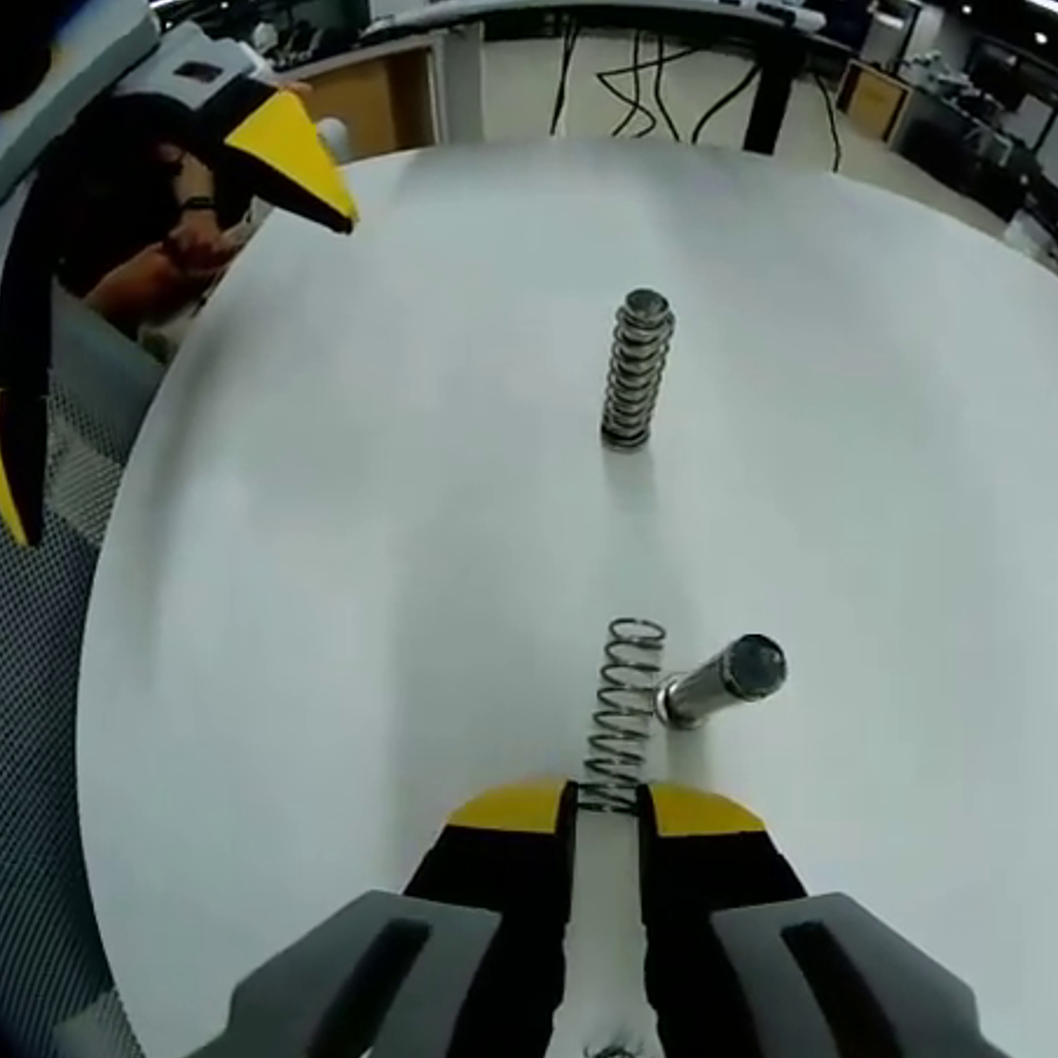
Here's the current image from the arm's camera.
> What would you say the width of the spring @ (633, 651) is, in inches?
0.6 in
